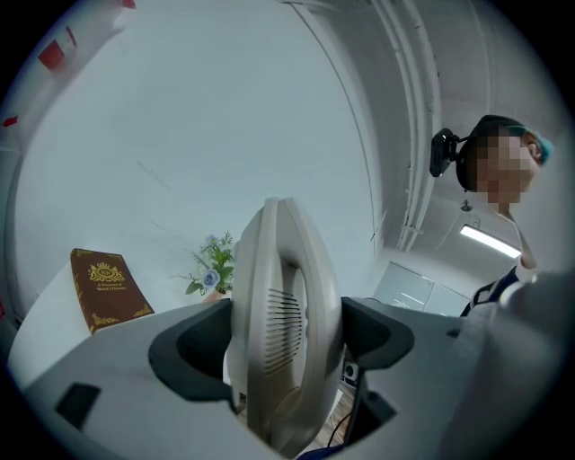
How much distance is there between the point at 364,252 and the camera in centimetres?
179.8

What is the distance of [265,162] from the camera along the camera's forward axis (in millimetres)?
488

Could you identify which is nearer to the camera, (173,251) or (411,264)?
(173,251)

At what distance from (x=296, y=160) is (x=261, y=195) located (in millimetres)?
238

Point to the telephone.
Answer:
(283, 297)

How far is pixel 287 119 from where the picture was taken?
0.473 metres

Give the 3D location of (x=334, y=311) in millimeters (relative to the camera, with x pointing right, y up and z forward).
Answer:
(28, -48, 72)

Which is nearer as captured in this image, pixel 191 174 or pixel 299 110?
pixel 191 174

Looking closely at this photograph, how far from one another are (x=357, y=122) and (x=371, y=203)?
92.1 cm

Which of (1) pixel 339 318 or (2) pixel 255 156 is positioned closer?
(1) pixel 339 318

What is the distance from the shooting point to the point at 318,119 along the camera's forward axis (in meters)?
0.574

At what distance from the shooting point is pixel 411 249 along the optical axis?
8.336 feet

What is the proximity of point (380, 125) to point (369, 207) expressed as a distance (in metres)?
0.973

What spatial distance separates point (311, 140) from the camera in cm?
59.1

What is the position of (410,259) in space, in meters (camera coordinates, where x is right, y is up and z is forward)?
(2.813, -0.642, 2.459)

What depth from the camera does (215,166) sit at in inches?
15.03

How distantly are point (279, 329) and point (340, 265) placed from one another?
4.497 ft

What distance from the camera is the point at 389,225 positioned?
2.666 metres
